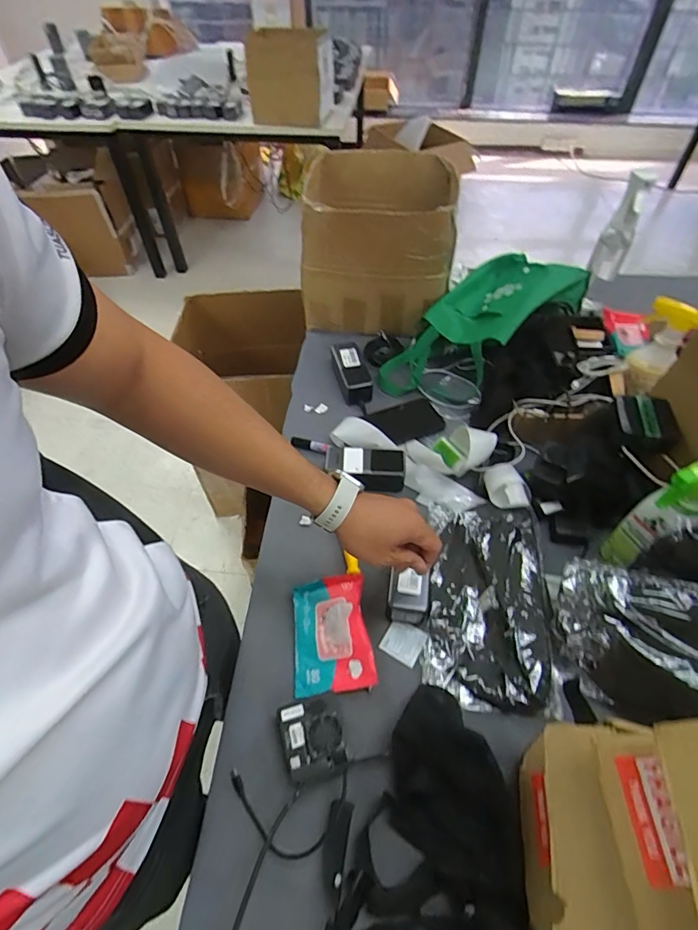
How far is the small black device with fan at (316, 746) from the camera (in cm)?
51.4
